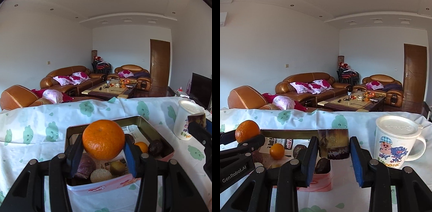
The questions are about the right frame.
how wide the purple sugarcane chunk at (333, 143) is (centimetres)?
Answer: 3
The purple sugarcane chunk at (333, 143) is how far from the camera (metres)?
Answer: 0.11
